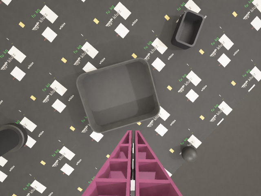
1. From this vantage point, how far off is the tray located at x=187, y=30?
The tray located at x=187, y=30 sits about 46.0 centimetres away.
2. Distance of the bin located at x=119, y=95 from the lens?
Close to 47.3 centimetres.
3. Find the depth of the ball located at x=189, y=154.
It's about 46.5 centimetres away.
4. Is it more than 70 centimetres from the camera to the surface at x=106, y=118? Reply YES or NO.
NO
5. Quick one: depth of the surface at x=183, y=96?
About 48.8 centimetres.
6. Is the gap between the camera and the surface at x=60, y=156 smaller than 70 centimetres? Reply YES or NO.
YES
